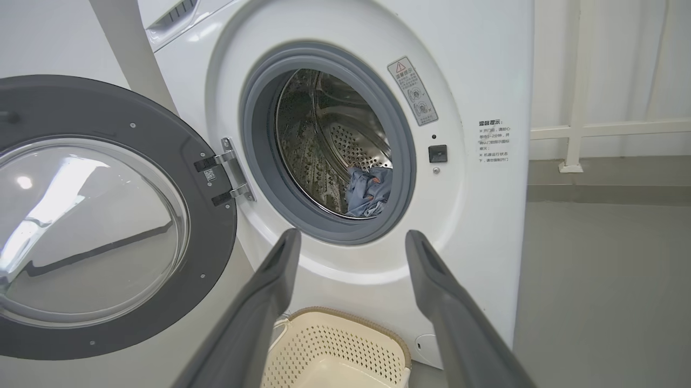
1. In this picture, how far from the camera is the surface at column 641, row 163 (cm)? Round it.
86 centimeters.
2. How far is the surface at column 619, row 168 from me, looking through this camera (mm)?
866 millimeters.
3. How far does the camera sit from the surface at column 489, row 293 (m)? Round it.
0.35 meters.
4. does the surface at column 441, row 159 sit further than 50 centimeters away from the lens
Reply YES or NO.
NO.
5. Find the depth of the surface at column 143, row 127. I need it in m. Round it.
0.40 meters.
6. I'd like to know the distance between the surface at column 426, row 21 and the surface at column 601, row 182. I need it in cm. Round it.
97 centimeters.
